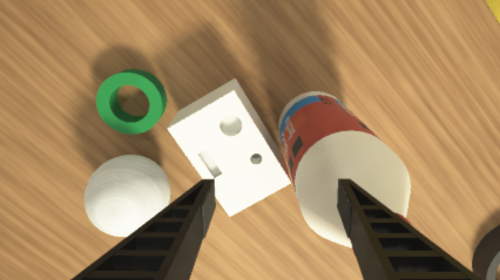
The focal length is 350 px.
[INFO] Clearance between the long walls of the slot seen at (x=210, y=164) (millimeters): 8 mm
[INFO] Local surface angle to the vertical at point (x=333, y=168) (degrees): 29°
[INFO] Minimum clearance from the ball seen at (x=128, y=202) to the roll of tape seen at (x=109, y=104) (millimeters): 17 mm
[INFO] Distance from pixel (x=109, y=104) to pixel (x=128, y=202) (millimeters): 81 mm
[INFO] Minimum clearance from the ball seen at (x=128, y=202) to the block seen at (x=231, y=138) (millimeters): 32 mm
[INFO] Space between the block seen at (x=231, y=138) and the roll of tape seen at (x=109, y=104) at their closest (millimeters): 11 mm
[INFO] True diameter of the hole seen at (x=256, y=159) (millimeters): 10 mm
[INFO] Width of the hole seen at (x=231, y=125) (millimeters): 17 mm
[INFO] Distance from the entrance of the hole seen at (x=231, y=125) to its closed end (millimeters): 8 mm
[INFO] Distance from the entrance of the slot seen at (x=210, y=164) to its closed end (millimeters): 6 mm
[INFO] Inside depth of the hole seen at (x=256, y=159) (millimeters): 12 mm
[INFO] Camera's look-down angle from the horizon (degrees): 69°
